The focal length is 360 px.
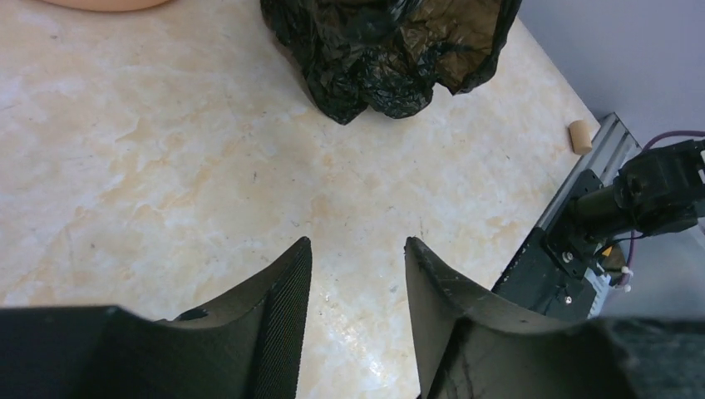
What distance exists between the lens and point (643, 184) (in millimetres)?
392

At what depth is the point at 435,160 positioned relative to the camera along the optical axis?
40.9 centimetres

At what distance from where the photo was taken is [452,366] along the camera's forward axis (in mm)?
75

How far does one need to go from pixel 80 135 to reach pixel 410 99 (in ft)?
0.860

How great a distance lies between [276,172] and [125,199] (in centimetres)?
11.4

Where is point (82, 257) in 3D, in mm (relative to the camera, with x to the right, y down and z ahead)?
(-177, 37, 228)

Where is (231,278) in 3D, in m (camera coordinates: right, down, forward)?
(-0.094, 0.059, 0.265)

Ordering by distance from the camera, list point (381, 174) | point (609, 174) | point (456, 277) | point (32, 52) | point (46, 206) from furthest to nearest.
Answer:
point (609, 174) > point (381, 174) > point (32, 52) > point (46, 206) > point (456, 277)

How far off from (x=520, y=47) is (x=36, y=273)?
677 mm

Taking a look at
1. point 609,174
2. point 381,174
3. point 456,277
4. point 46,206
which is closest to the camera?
point 456,277

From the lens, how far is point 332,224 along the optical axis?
1.048 feet

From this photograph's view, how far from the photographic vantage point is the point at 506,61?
0.563m

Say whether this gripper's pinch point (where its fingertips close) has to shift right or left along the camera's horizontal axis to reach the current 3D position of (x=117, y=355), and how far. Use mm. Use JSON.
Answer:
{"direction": "left", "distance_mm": 25}

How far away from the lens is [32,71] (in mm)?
251

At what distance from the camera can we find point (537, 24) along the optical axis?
0.664 m

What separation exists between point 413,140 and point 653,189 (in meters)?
0.262

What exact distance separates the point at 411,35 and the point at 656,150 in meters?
0.314

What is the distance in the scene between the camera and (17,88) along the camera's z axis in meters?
0.244

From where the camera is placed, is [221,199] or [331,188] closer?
[221,199]

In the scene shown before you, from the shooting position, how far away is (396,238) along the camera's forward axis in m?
0.347

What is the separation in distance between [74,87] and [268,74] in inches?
6.00

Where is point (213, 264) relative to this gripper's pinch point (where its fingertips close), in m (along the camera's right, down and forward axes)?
(-0.107, 0.029, 0.114)

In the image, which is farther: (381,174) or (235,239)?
(381,174)

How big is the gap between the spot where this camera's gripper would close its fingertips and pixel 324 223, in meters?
0.170

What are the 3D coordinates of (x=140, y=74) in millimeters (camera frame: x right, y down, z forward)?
(-175, -101, 287)

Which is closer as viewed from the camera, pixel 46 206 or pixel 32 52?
pixel 46 206

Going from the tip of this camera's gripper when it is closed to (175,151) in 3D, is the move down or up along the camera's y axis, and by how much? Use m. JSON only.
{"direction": "up", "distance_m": 0.057}
